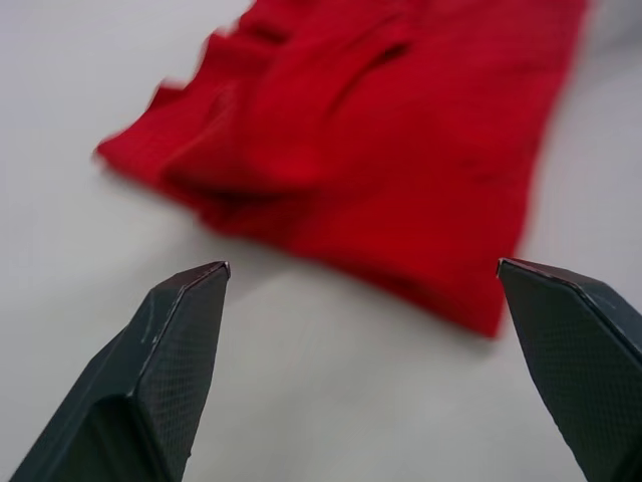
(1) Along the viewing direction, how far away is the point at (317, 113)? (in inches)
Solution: About 7.6 in.
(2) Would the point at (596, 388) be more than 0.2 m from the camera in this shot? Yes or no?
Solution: no
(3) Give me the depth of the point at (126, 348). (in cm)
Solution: The camera is 6.2 cm from the point at (126, 348).
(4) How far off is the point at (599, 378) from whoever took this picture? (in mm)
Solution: 64 mm.
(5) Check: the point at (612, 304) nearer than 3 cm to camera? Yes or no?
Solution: no
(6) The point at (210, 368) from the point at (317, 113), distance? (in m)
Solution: My estimate is 0.142 m.
